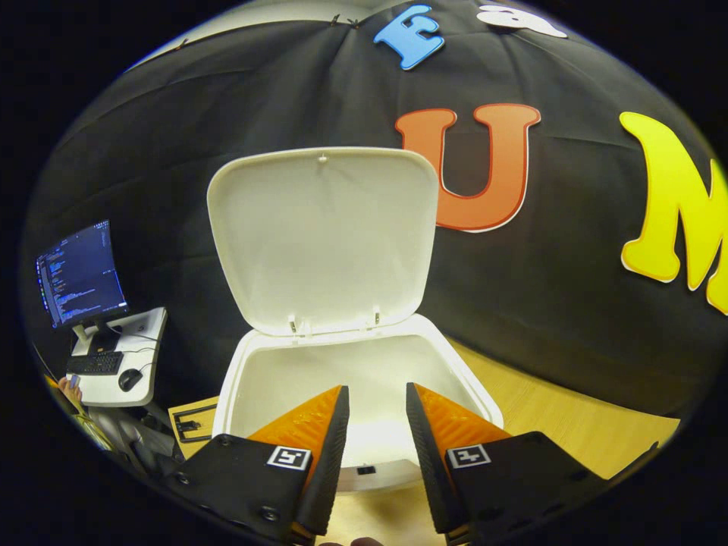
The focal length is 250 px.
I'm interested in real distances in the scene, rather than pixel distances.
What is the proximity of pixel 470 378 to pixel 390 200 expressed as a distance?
183 mm

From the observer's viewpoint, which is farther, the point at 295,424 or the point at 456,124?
the point at 456,124

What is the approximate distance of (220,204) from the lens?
0.153m

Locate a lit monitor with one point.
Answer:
[80,274]

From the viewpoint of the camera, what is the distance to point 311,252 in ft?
0.644

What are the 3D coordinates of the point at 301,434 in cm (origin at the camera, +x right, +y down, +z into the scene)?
(-3.0, 8.3, 8.6)

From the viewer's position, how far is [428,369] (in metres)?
0.245

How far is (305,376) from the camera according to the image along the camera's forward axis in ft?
0.843

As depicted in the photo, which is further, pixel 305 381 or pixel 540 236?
pixel 540 236

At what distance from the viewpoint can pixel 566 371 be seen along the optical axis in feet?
1.116

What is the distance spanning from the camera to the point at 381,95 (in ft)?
1.413

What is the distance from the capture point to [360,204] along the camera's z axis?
18.2 centimetres

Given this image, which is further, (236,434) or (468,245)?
(468,245)

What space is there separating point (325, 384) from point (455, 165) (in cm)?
44.8

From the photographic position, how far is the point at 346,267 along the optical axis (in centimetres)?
21.2

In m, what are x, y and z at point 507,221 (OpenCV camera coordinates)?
(0.237, -0.101, 0.347)

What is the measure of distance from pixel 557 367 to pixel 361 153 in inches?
21.82

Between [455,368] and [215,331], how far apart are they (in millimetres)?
933

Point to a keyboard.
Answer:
[94,364]
